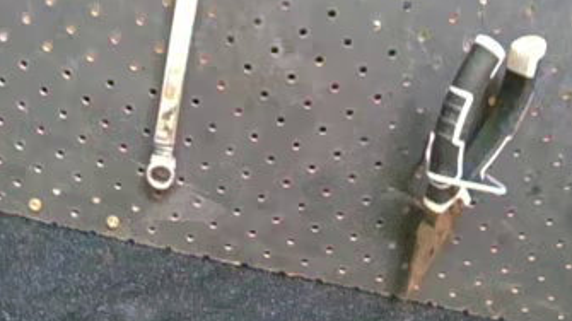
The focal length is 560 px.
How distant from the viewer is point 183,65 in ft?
1.031

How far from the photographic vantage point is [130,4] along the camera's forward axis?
0.308 m

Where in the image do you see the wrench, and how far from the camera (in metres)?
(181, 43), 0.308 metres

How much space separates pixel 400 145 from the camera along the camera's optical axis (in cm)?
34.2

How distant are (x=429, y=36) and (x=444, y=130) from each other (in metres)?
0.053

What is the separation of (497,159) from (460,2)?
9.7cm

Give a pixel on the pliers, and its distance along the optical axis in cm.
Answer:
(468, 145), 33.5 cm

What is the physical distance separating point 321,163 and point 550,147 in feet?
0.443

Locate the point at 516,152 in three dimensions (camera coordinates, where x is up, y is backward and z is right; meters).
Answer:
(0.004, -0.346, 0.137)

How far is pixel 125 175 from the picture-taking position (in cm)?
34.4

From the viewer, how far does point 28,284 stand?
30.3 centimetres

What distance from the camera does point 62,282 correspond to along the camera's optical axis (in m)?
0.312

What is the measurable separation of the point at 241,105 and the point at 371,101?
0.248 feet

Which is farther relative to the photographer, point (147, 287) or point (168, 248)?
point (168, 248)

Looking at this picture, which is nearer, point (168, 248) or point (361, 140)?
point (361, 140)

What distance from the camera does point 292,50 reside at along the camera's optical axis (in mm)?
320

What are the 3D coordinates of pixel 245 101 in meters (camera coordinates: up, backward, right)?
(0.034, -0.329, -0.025)

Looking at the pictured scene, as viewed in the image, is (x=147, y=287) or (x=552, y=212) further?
(x=552, y=212)

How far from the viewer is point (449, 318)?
37.7 centimetres
